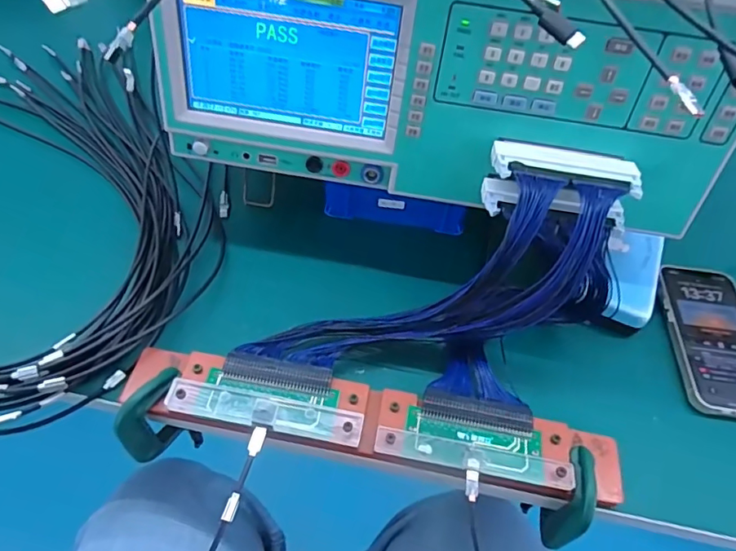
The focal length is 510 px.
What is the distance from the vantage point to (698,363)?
1.421ft

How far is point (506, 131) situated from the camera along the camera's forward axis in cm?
37.5

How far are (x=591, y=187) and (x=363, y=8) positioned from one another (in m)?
0.196

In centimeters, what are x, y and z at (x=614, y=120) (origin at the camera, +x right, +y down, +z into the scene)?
(17.4, -10.9, 36.2)

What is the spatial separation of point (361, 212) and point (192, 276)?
0.167m

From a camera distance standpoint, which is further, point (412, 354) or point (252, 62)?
point (412, 354)

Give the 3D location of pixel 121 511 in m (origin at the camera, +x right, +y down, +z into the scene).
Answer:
(-0.216, 0.207, 0.450)

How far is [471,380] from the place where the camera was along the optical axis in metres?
0.400

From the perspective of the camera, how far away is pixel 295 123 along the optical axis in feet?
1.305

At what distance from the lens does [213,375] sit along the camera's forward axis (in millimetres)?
386

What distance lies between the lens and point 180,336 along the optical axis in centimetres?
43.5

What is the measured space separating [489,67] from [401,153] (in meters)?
0.087

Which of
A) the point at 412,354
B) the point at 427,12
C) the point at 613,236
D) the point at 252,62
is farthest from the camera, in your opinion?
the point at 613,236

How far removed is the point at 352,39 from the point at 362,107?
48 millimetres

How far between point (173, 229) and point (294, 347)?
172 millimetres

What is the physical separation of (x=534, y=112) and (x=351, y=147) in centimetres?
13.8

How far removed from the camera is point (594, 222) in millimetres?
343

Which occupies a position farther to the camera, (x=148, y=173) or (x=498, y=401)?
(x=148, y=173)

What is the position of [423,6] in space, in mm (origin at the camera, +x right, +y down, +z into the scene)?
(36, -173, 332)

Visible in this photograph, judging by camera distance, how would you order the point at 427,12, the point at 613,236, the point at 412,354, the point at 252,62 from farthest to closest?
1. the point at 613,236
2. the point at 412,354
3. the point at 252,62
4. the point at 427,12

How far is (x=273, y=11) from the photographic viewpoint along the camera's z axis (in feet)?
1.155

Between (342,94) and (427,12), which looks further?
(342,94)

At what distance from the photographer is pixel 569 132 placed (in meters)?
0.372
